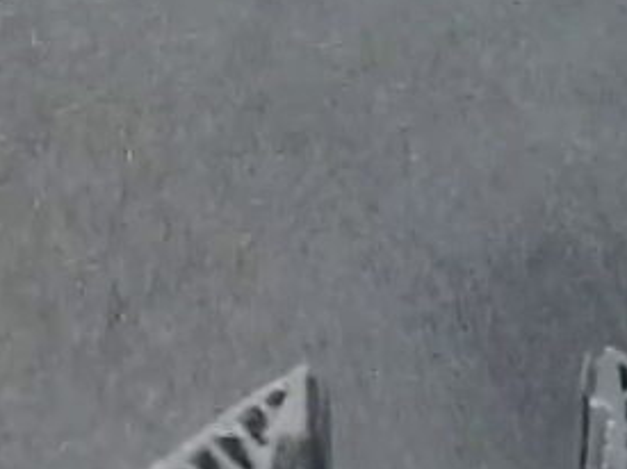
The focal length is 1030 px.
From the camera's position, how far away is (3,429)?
204mm

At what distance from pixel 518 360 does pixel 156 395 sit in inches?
2.72

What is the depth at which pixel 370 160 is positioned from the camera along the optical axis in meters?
0.211

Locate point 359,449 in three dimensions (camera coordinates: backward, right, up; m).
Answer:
(-0.189, 0.008, -0.040)

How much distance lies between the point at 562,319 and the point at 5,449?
108 mm

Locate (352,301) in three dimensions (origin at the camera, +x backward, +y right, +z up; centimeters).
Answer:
(-20.0, 0.7, -1.3)

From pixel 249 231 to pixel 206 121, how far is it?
2.8 centimetres

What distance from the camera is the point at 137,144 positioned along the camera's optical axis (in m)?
0.223

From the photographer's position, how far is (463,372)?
190 millimetres

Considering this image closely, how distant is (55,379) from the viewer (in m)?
0.206

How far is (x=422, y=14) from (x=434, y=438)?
0.300 ft

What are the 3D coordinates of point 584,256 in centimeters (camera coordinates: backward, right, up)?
(-19.3, 5.2, -0.4)

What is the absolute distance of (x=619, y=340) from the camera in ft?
0.609

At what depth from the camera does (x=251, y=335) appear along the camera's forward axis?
0.660 ft

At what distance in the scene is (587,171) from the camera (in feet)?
0.656

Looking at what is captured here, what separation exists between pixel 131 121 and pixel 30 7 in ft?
0.132

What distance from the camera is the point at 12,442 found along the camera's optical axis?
202 mm
